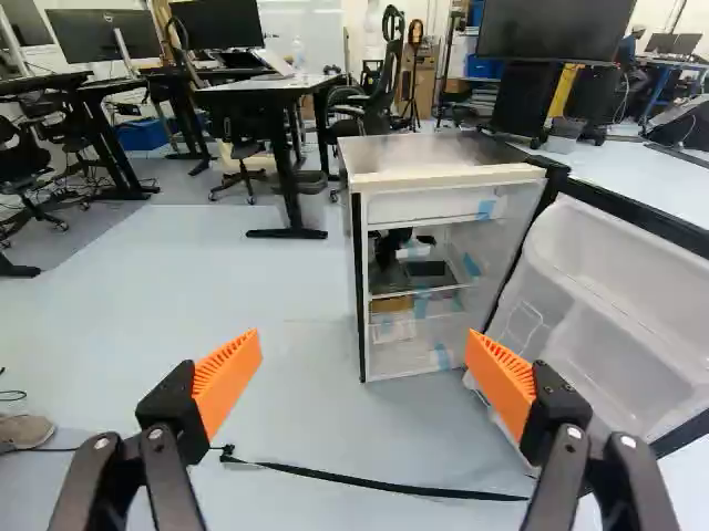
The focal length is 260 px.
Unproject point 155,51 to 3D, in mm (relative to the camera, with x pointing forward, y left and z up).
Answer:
(1805, 1500, 1633)

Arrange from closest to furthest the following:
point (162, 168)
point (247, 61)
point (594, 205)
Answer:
point (594, 205) → point (247, 61) → point (162, 168)

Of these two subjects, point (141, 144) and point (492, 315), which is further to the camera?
point (141, 144)

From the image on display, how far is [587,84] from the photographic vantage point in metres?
3.386

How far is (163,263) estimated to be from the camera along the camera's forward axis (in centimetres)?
155.1

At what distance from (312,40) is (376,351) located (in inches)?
192.01

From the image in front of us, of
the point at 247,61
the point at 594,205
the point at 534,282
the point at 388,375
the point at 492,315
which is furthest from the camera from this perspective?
the point at 247,61

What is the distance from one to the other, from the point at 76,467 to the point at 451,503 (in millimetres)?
861

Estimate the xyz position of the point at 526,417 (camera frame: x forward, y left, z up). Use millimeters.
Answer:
(116, -71, -61)

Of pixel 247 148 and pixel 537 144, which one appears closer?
pixel 247 148

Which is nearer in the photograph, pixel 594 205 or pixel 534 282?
pixel 594 205

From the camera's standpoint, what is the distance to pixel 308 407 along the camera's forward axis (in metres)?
0.888

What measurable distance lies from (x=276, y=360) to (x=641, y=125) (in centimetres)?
684.9

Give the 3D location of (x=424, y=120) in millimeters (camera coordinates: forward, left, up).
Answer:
(4547, -1026, 2766)

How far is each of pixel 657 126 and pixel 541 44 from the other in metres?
2.770

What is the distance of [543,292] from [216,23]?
99.35 inches

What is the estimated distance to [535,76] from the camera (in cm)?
312.1

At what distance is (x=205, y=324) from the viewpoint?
1.180 m

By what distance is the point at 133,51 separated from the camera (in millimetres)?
1704

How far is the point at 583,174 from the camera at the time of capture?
109.38 inches

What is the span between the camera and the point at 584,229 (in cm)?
52.8

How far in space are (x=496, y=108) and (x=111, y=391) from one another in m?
4.713

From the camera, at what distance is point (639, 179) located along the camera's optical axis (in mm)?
2659
